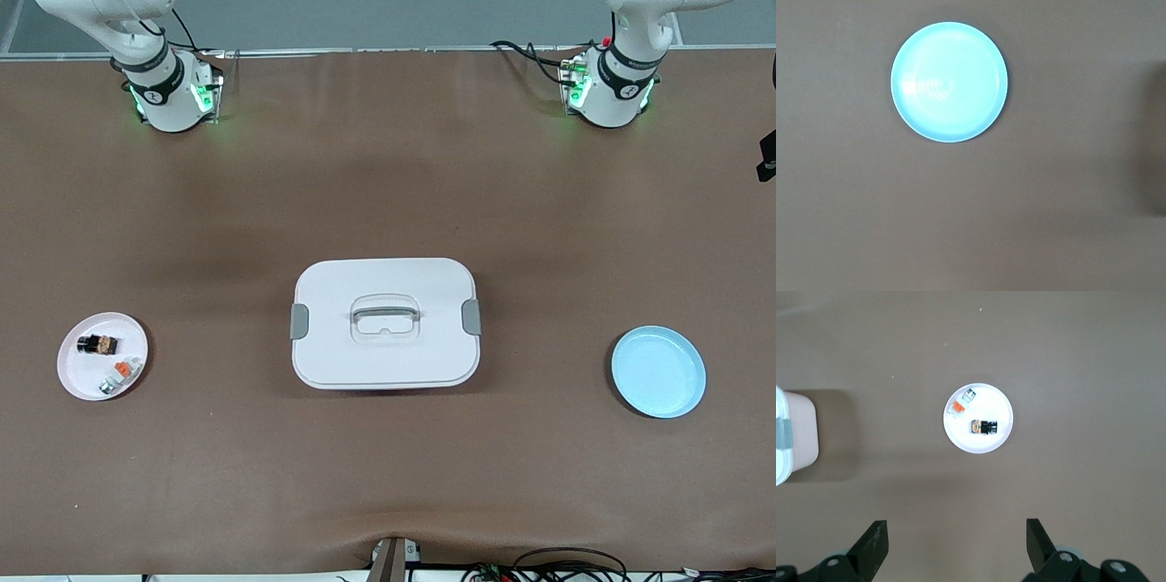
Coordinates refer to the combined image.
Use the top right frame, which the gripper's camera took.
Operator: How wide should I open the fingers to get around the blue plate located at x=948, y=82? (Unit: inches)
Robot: 7.3 in
